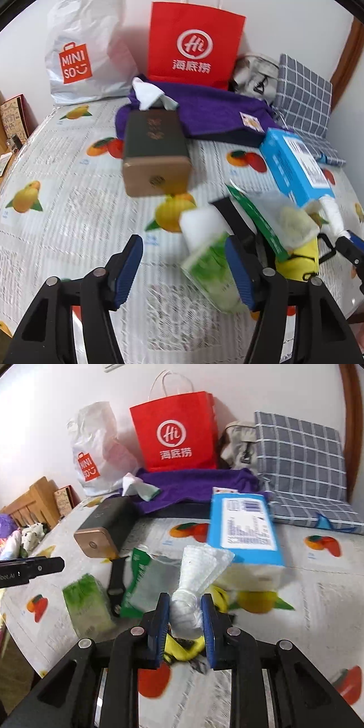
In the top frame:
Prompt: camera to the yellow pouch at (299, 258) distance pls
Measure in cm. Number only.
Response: 15.9

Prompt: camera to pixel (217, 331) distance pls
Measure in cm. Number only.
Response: 12.9

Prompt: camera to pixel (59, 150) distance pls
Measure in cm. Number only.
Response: 26.0

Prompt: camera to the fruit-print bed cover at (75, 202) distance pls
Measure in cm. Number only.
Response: 20.4

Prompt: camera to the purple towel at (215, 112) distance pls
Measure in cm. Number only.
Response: 38.6

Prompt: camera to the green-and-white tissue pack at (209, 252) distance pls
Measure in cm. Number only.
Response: 14.1

